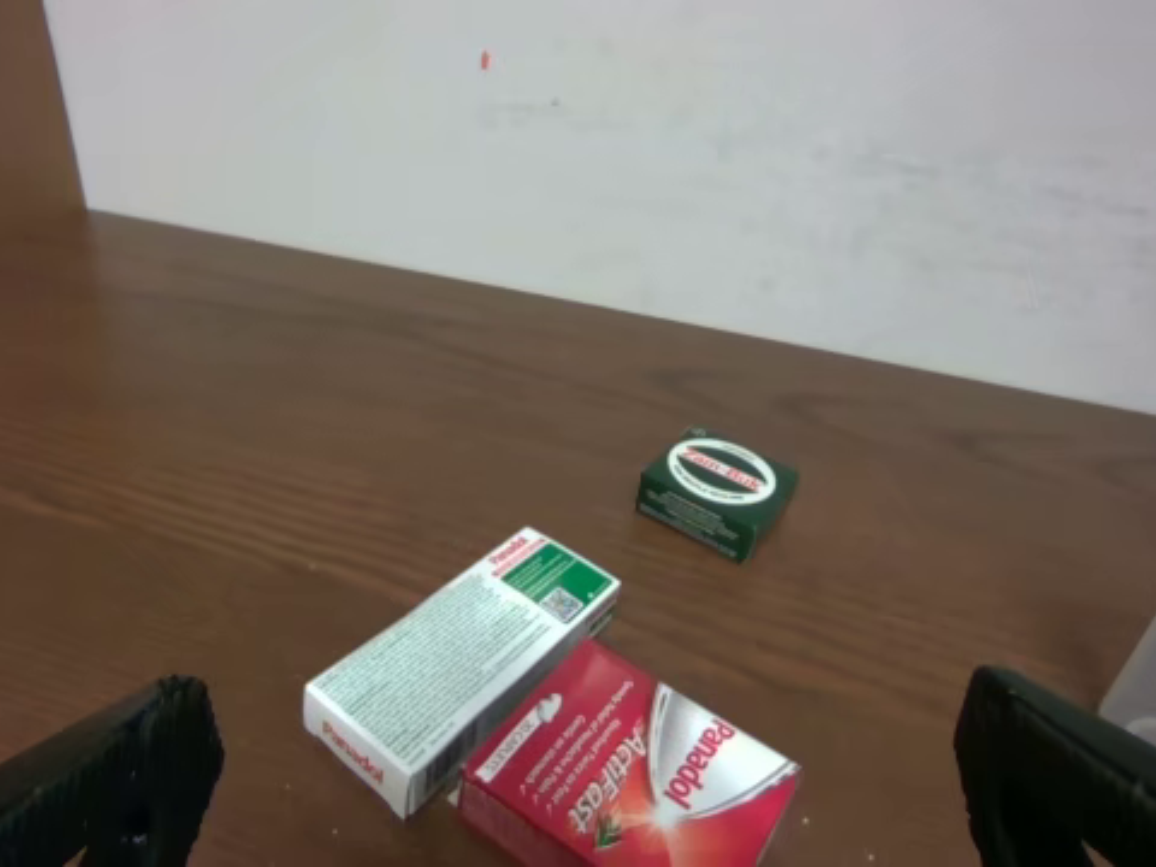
Query: Check whether the width of the dark green box is under 29 mm. Return a boolean.
Result: False
Query: Can you tell how far the dark green box is from the camera?
Result: Roughly 383 mm.
